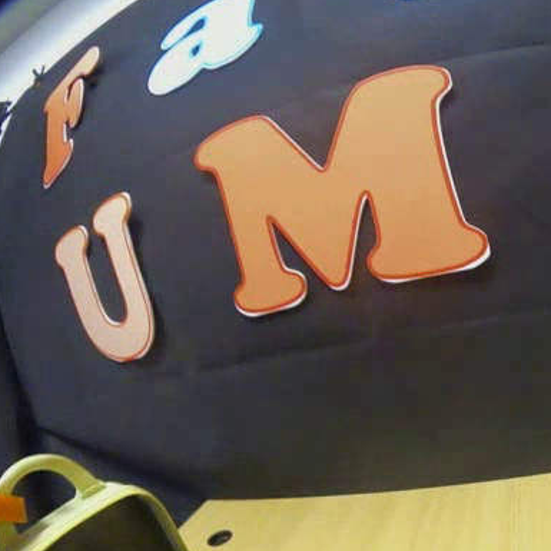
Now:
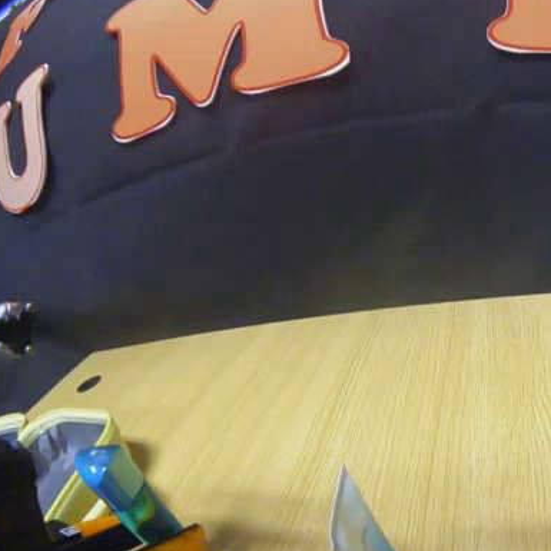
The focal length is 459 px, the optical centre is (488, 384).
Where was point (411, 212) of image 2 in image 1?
[550, 394]
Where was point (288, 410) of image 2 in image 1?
out of view
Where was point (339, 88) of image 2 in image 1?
[479, 280]
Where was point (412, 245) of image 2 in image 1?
[550, 422]
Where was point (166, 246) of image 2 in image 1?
[299, 417]
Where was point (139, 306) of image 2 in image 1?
[265, 466]
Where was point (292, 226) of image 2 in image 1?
[435, 407]
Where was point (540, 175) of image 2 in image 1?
out of view
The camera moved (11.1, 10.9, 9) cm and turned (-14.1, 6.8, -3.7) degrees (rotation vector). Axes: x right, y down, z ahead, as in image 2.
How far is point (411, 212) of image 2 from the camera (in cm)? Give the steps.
Match in image 1: (550, 394)
Lens distortion: too large to triangulate
Estimated depth ~ 53.5 cm
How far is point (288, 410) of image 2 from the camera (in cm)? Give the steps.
Match in image 1: out of view, so can't triangulate
Estimated depth ~ 45.4 cm
